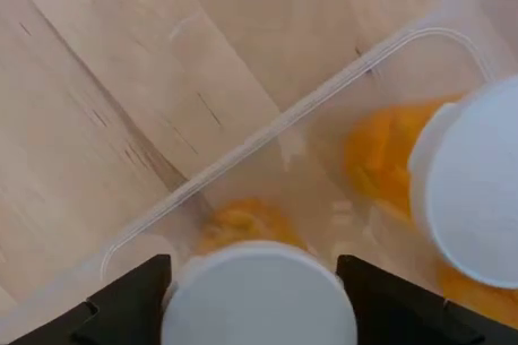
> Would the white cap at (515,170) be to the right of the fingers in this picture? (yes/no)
Yes.
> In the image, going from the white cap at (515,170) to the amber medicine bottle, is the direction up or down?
Down.
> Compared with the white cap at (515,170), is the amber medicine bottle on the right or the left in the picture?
Left.
